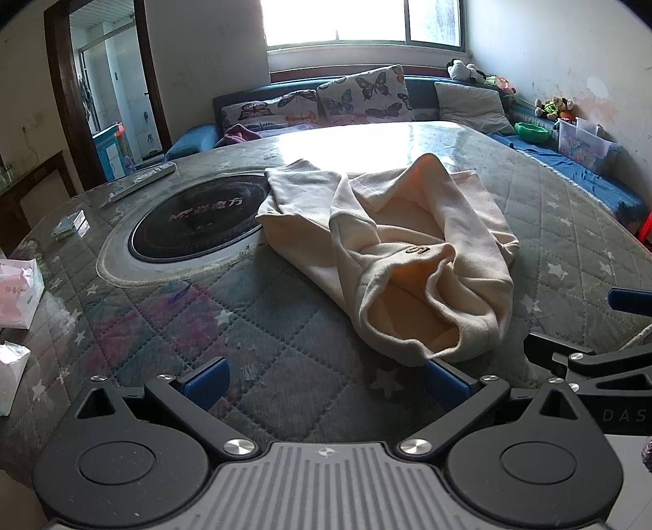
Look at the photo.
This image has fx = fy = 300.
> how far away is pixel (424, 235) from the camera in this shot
0.257 metres
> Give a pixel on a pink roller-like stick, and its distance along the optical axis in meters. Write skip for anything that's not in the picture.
skip
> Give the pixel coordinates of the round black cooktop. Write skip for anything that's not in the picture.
(195, 220)
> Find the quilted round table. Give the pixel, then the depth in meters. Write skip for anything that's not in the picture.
(253, 326), 0.223 metres
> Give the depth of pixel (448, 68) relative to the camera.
1.901 metres
